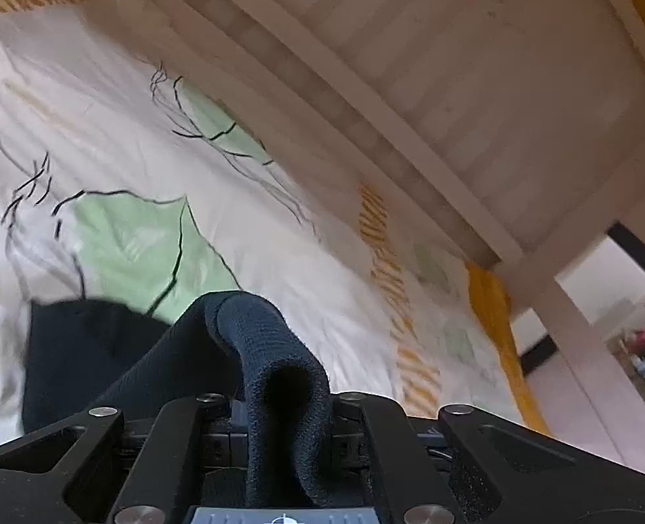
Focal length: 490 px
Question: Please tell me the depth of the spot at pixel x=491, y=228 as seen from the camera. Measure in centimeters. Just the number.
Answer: 136.8

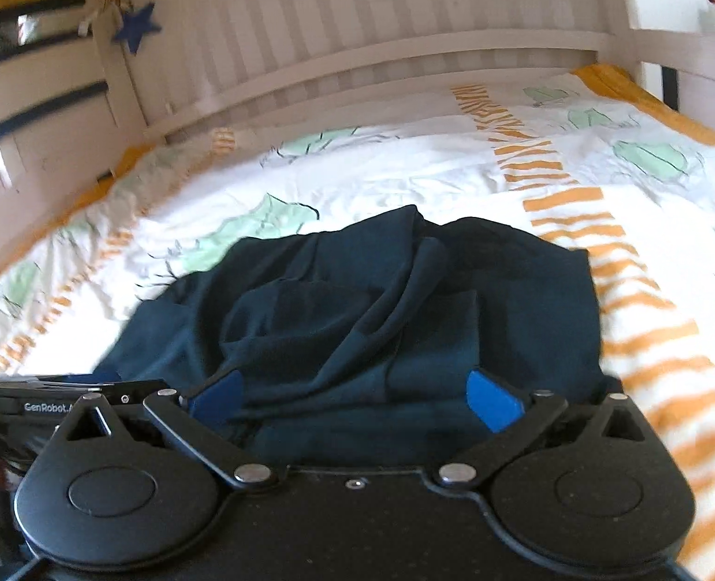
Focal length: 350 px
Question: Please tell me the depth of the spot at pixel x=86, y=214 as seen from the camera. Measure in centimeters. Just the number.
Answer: 76.7

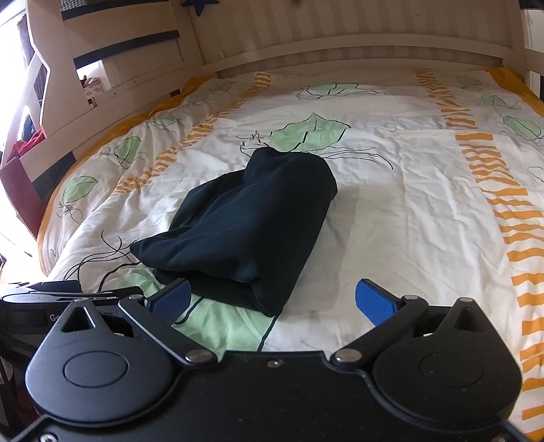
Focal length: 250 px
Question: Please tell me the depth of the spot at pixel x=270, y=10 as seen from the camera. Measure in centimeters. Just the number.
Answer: 102.3

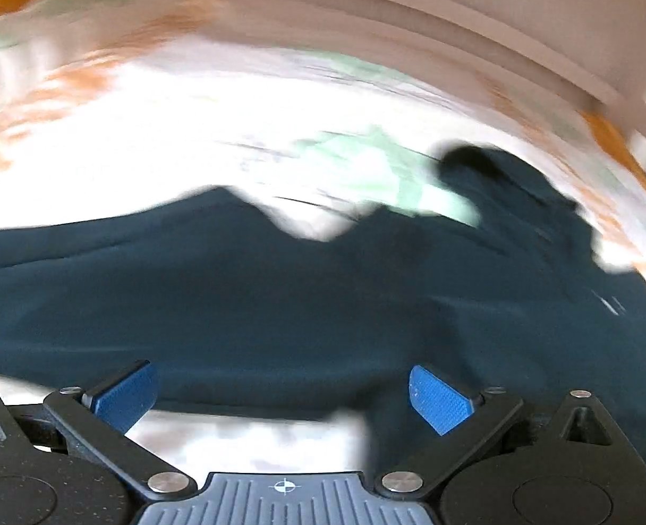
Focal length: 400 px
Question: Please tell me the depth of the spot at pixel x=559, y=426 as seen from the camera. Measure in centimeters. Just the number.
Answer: 7.4

